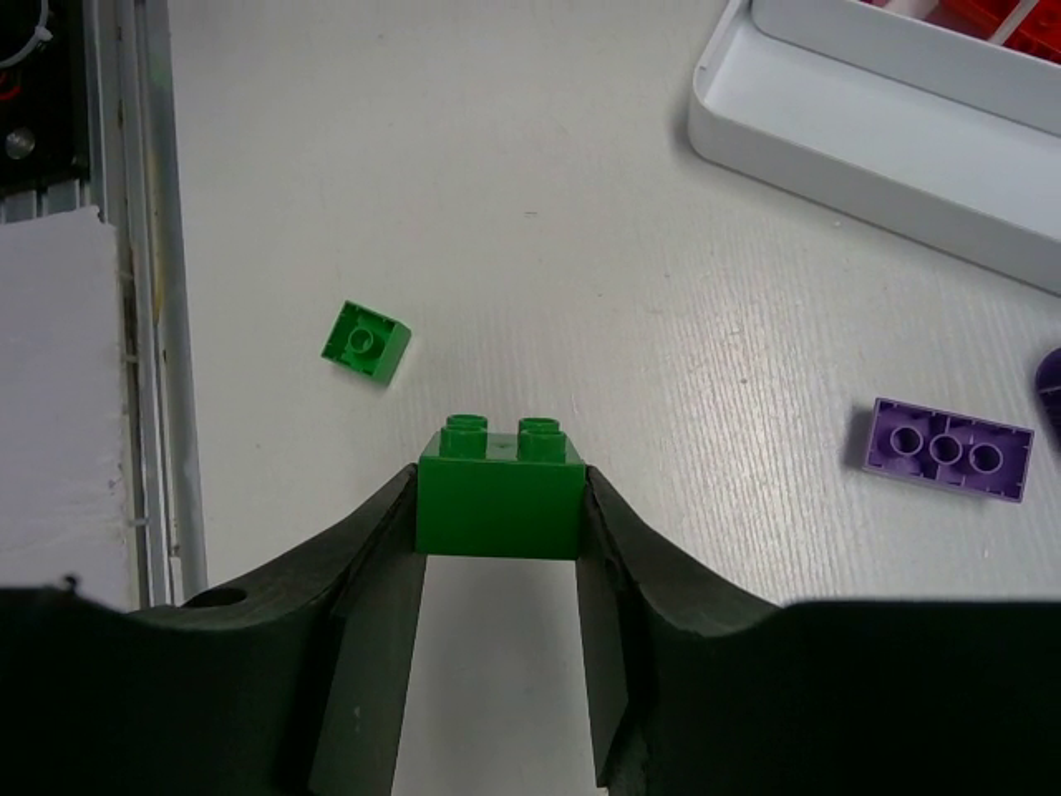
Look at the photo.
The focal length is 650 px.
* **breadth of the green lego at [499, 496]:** 3.2 centimeters
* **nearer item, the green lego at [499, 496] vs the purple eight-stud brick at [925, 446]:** the green lego
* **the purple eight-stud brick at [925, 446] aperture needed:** 3.2 centimeters
